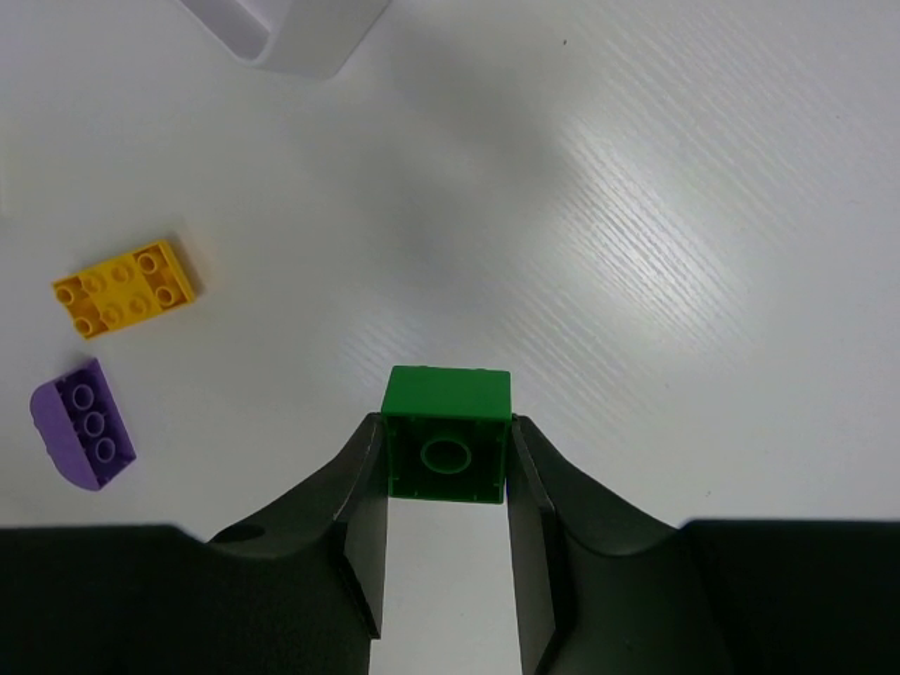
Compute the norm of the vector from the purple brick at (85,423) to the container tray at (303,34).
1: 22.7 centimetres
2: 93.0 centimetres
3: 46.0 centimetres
1

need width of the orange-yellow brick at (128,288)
3.1 centimetres.

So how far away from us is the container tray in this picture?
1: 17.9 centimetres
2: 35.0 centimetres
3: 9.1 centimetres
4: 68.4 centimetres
1

